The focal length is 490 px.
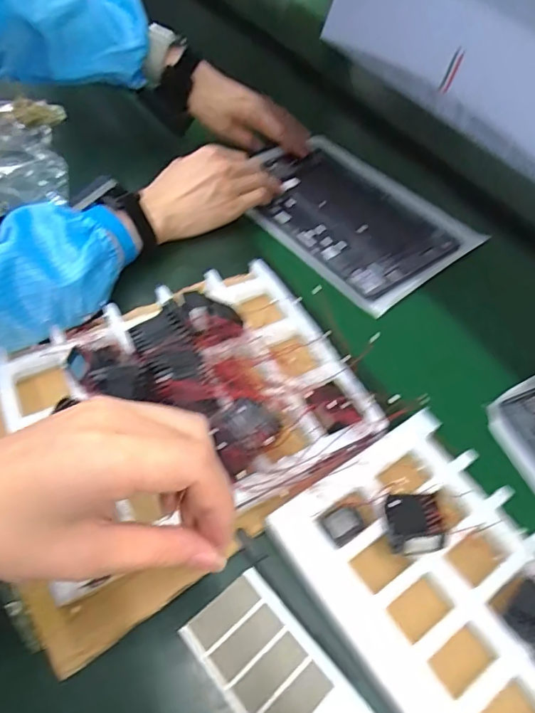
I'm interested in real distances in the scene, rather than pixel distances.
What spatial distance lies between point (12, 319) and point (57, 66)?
352 mm

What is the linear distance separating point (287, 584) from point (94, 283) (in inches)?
11.43

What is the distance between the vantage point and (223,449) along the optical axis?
0.34 meters

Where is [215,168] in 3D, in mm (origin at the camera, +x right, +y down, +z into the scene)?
(-54, -195, 514)

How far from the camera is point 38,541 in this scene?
197 millimetres

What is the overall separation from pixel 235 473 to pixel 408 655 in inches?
5.93

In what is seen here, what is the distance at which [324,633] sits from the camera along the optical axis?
1.008 ft

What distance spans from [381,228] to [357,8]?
0.31m

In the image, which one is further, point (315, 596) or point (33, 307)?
point (33, 307)

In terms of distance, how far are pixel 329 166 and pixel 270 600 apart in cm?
52.4

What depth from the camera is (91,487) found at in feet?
0.63

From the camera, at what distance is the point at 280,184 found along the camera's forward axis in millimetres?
609

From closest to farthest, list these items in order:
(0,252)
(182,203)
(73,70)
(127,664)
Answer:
(127,664) → (0,252) → (182,203) → (73,70)

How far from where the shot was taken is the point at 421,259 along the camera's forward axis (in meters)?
0.56

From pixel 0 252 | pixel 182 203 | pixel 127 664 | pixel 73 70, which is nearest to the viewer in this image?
pixel 127 664

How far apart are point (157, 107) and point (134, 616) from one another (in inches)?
23.07

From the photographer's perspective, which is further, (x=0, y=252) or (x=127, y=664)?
(x=0, y=252)

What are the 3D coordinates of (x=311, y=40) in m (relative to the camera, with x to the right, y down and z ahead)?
(0.097, -0.690, 1.080)

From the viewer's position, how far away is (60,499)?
7.58 inches

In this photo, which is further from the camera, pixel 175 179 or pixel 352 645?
pixel 175 179

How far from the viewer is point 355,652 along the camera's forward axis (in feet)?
0.98

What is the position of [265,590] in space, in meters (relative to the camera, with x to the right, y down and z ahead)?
(-0.002, 0.155, 0.328)

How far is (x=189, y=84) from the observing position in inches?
23.45
